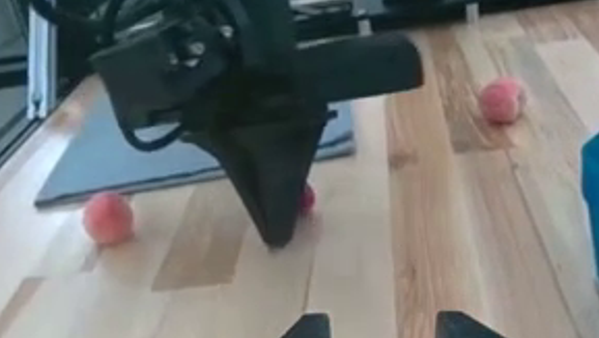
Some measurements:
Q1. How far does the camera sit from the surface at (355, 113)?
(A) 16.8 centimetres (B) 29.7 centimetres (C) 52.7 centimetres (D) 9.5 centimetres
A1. C

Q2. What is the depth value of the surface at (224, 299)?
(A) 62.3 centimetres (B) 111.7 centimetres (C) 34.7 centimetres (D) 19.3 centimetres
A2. C

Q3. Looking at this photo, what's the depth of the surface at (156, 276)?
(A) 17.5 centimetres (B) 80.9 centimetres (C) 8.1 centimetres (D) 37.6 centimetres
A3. D

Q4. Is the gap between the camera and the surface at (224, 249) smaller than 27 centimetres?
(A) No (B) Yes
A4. A

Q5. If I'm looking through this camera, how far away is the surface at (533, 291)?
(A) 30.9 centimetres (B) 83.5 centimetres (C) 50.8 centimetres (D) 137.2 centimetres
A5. A

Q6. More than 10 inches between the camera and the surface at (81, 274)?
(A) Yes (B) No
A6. A

